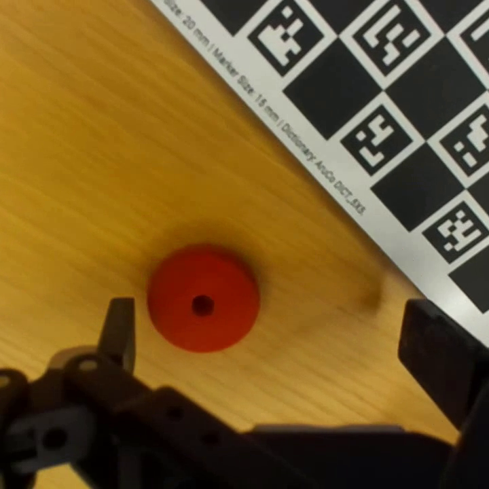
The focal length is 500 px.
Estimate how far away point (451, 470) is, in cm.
7.5
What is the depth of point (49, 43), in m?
0.14
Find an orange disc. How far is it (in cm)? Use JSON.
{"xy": [202, 293], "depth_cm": 15.9}
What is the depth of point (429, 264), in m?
0.16
